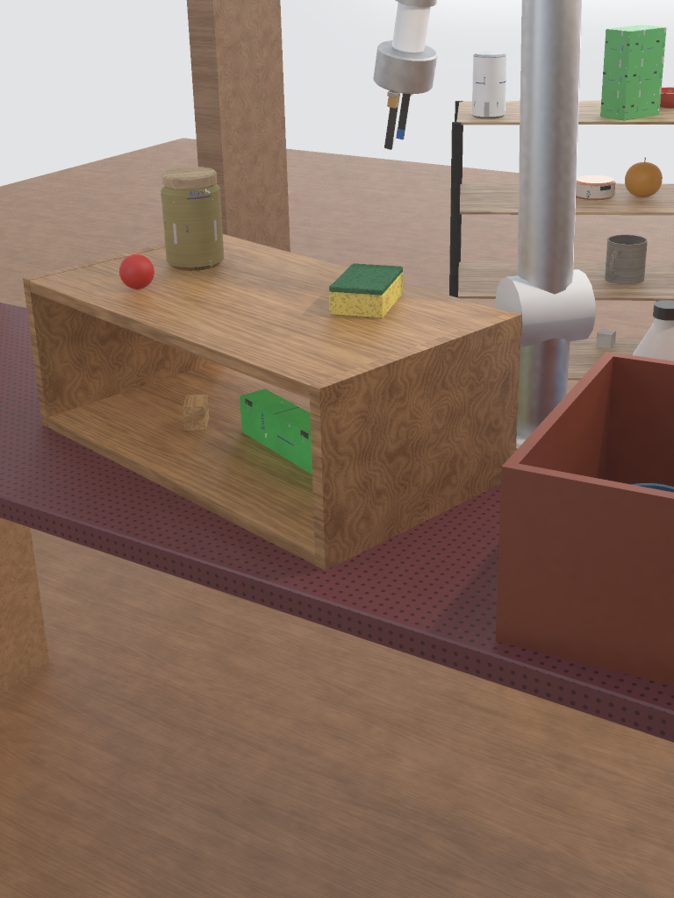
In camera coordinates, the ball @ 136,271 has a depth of 1.4 m.
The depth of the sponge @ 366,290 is 1.3 m.
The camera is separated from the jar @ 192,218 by 1.5 m.
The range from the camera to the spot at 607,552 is 1.0 m.
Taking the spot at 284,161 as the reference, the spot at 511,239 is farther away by 2.0 m.
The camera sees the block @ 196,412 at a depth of 1.5 m.
